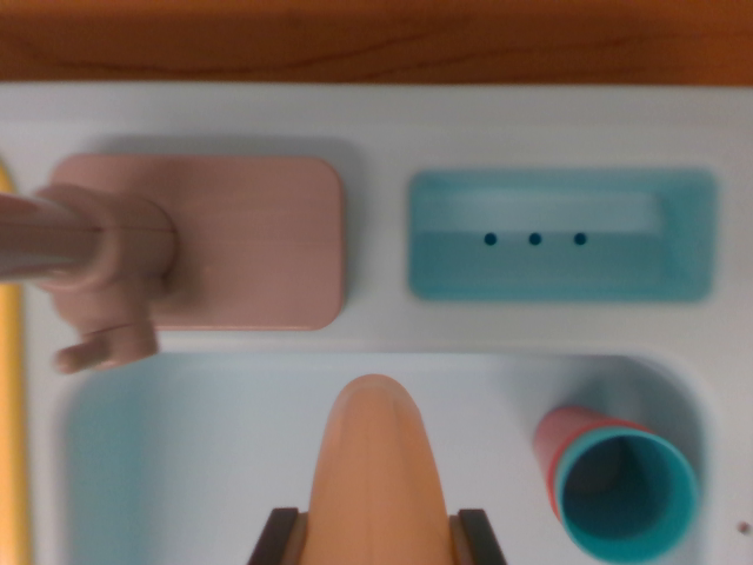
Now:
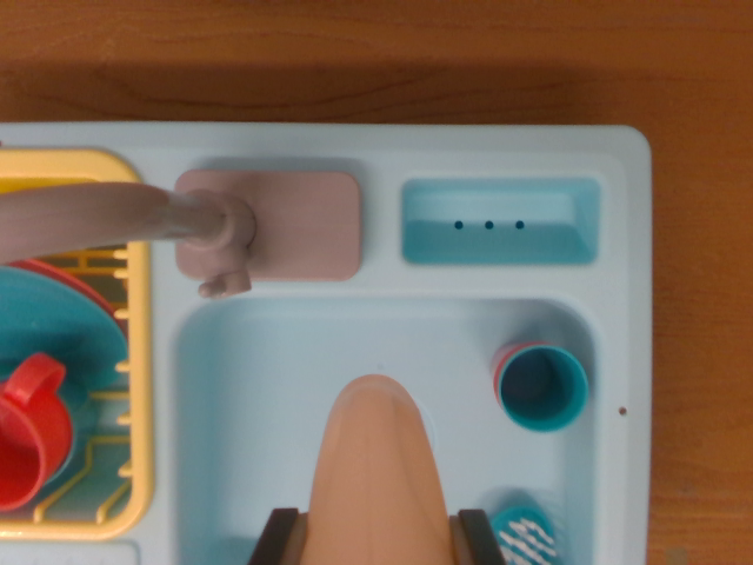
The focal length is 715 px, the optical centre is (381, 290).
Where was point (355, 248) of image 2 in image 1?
[335, 279]
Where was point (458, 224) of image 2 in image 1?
[489, 237]
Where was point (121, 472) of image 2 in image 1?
out of view
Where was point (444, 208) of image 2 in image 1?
[469, 214]
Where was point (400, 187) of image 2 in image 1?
[405, 182]
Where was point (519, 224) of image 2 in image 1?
[579, 237]
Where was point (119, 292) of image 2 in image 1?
out of view
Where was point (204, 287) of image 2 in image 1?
[64, 356]
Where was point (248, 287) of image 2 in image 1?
[154, 349]
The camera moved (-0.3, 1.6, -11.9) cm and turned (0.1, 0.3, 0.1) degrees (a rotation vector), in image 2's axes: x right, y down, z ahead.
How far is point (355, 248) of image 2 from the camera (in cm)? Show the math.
Match in image 1: (335, 279)
Lens distortion: small
Corrected for the turn = (335, 279) rotated by (-0.1, -0.3, -0.1) degrees = (331, 280)
Disparity in y = 280 − 248 = 32 px
Pixels from centre = 280 − 290 = -10 px
Depth = (focal length × move down − pixels from centre × move ahead) / disparity = (715 × 1.6 − (-10) × (-11.9)) / 32 = (1144 − 119) / 32 = 1025 / 32 = 32.0 cm
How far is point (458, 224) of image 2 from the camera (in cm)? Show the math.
Match in image 1: (489, 237)
Lens distortion: small
Corrected for the turn = (489, 237) rotated by (-0.1, -0.3, -0.1) degrees = (485, 238)
Disparity in x = 485 − 458 = 27 px
Pixels from centre = 485 − 381 = 104 px
Depth = (focal length × move right − pixels from centre × move ahead) / disparity = (715 × (-0.3) − 104 × (-11.9)) / 27 = (-214.5 − (-1237.6)) / 27 = 1023.1 / 27 = 37.9 cm
